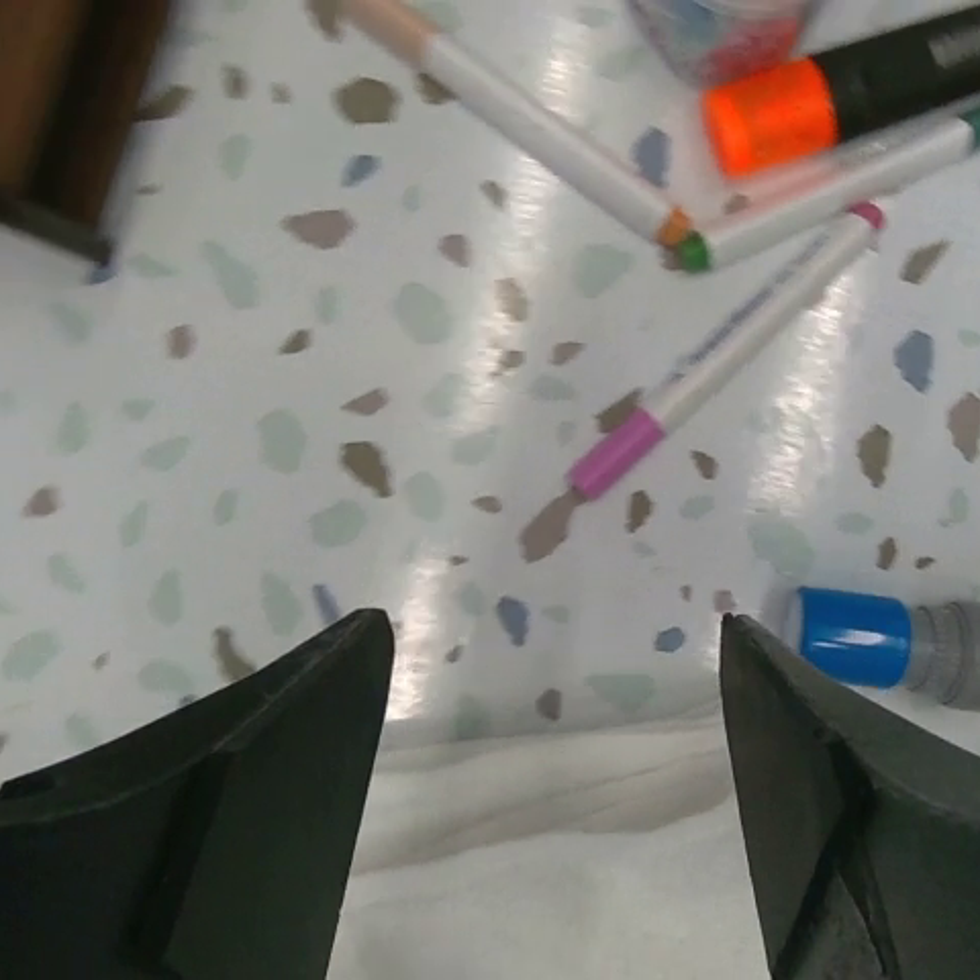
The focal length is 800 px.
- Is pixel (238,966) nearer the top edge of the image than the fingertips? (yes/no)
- No.
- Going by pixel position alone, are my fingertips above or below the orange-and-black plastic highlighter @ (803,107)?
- Below.
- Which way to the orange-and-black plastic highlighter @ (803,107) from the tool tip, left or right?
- Right.
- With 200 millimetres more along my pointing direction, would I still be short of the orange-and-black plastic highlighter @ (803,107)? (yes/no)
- No.
